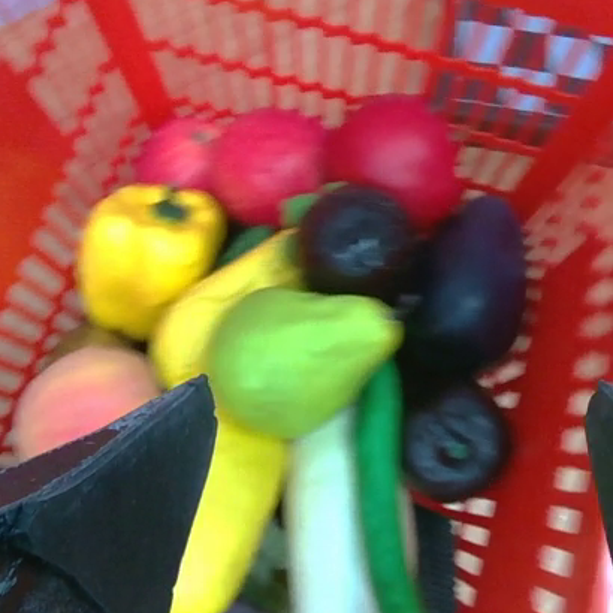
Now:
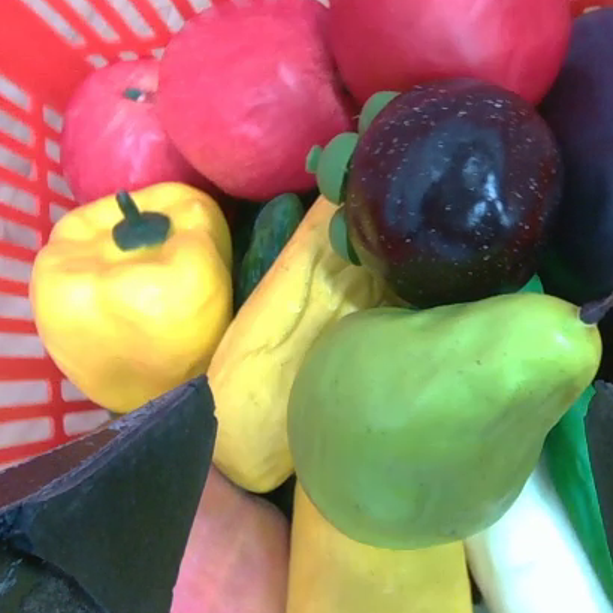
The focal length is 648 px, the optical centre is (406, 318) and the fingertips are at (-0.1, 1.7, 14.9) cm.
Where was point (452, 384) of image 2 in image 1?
[308, 327]
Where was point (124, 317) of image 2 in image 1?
[137, 254]
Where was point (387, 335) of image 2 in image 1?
[287, 298]
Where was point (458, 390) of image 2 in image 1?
[310, 331]
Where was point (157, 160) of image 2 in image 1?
[197, 178]
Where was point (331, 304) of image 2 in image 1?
[265, 285]
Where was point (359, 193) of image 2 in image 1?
[304, 224]
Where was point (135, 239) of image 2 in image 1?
[164, 215]
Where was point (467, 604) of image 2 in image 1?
[274, 489]
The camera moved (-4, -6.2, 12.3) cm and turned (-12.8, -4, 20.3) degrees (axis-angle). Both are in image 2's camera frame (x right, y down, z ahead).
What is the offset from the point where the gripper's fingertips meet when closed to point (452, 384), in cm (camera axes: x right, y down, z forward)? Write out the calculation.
Match in image 1: (308, 327)
Lens distortion: small
Without the rotation = (308, 327) rotated by (12.8, 4, -20.3) degrees = (336, 210)
Shift in y = 210 - 384 = -174 px
Pixels from centre = 210 - 318 = -108 px
Depth = (focal length · move down - pixels from centre · move ahead) / shift = (648 · (-6.2) - (-108) · 12.3) / (-174) = (-4017.6 - (-1328.4)) / (-174) = -2689.2 / (-174) = 15.5 cm
Right of the camera = (x - centre x) · depth / focal length = (452 - 406) · 15.5 / 648 = 1.1 cm
Down from the camera = (y - centre y) · depth / focal length = (384 - 318) · 15.5 / 648 = 1.6 cm
From the fingertips = (right, down, depth) - fingertips = (1.1, 1.6, 15.5) - (-0.1, 1.7, 14.9) = (1.2, -0.1, 0.6) cm
Between the fingers? yes
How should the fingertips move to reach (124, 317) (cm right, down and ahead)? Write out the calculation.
Match in image 1: (137, 254)
Lens distortion: small
Without the rotation = (137, 254) rotated by (12.8, 4, -20.3) degrees = (150, 201)
Shift in y = 201 - 317 = -116 px
Pixels from centre = 201 - 318 = -117 px
Depth = (focal length · move down - pixels from centre · move ahead) / shift = (648 · (-6.2) - (-117) · 12.3) / (-116) = (-4017.6 - (-1439.1)) / (-116) = -2578.5 / (-116) = 22.2 cm
Right of the camera = (x - centre x) · depth / focal length = (124 - 406) · 22.2 / 648 = -9.7 cm
Down from the camera = (y - centre y) · depth / focal length = (317 - 318) · 22.2 / 648 = 0.0 cm
From the fingertips = (right, down, depth) - fingertips = (-9.7, 0.0, 22.2) - (-0.1, 1.7, 14.9) = (-9.6, -1.7, 7.3) cm
Between the fingers? no
